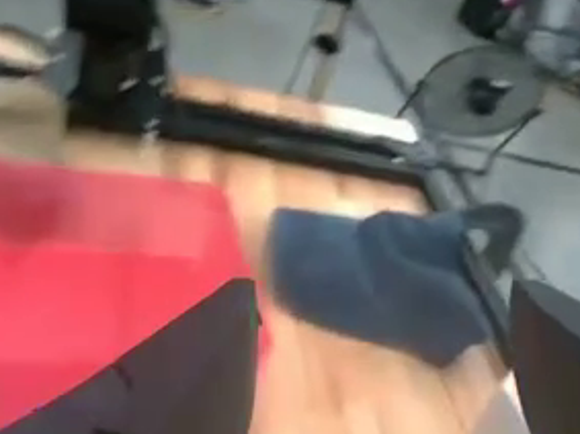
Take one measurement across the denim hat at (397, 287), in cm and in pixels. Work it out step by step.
True size ≈ 11.9 cm
Endpoints: (396, 213), (398, 348)
Size in pixels = sqrt((398 - 396)^2 + (348 - 213)^2) = 135 px
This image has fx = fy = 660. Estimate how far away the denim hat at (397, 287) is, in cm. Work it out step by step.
Distance from the camera = focal length * true size / size in pixels = 660 * 11.9 / 135 = 58.2 cm
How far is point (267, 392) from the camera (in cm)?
45.4
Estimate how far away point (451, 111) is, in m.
2.931
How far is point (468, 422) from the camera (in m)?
0.486
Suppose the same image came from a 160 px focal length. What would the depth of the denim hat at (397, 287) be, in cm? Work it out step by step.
Distance from the camera = focal length * true size / size in pixels = 160 * 11.9 / 135 = 14.1 cm
